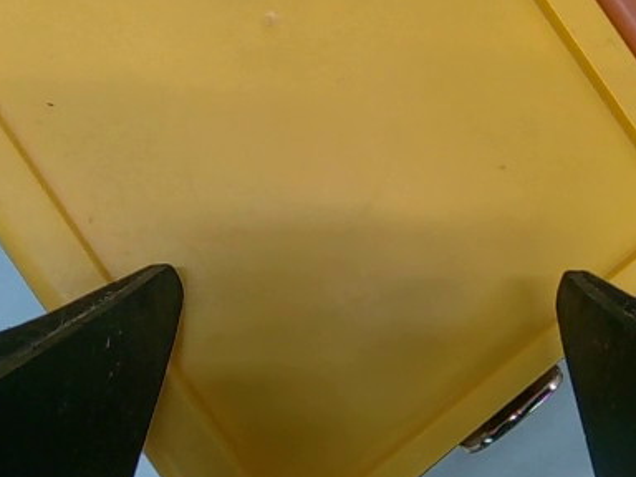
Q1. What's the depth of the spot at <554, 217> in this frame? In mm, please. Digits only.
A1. 167

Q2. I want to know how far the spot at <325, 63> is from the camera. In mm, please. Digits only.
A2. 167

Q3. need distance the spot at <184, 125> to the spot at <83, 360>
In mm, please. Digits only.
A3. 70

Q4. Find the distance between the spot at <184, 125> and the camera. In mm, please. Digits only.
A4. 162

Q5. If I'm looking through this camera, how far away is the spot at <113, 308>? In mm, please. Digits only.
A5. 123

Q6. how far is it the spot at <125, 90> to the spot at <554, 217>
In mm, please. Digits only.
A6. 114

